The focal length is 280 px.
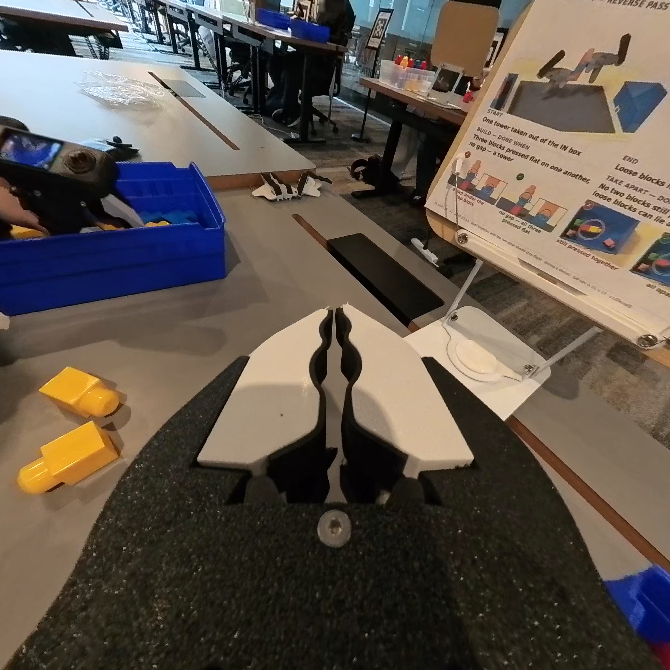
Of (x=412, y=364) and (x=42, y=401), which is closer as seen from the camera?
(x=412, y=364)

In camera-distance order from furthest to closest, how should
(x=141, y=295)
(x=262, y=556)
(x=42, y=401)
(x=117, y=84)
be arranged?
(x=117, y=84)
(x=141, y=295)
(x=42, y=401)
(x=262, y=556)

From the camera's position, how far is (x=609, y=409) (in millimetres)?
411

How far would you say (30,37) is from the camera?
1789 millimetres

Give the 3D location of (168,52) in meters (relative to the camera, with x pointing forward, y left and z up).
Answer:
(4.641, 2.751, 4.669)

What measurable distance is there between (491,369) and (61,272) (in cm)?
57.4

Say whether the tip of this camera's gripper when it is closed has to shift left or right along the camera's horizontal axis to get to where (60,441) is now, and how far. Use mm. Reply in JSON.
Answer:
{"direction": "left", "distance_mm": 236}

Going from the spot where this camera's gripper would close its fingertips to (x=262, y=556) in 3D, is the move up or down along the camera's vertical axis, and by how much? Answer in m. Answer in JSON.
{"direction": "down", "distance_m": 0.047}

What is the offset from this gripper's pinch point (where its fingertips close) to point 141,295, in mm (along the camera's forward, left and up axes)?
(267, 282, 47)

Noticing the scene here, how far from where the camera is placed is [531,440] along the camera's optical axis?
0.356 m

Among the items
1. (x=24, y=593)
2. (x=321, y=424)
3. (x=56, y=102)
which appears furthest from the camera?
(x=56, y=102)

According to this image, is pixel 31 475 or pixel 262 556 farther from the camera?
pixel 31 475

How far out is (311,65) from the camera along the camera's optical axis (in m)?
2.749

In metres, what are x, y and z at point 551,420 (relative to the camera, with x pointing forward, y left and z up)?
(0.380, -0.293, -0.116)

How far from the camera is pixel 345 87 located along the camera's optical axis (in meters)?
4.883

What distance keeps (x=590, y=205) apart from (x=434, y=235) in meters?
2.058

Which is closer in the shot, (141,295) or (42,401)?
(42,401)

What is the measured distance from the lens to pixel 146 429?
0.952 ft

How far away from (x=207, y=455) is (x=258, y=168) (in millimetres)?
793

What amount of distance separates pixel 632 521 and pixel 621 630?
422mm

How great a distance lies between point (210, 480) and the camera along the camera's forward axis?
0.059 m

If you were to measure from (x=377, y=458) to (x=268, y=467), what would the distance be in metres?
0.025

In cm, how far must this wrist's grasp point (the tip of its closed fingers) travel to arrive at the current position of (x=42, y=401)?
34.8

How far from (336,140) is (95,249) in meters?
3.785

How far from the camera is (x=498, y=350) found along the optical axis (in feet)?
1.464

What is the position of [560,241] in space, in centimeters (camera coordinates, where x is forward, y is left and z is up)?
(28.1, -22.6, 9.3)

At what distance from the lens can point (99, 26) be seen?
1.799 meters
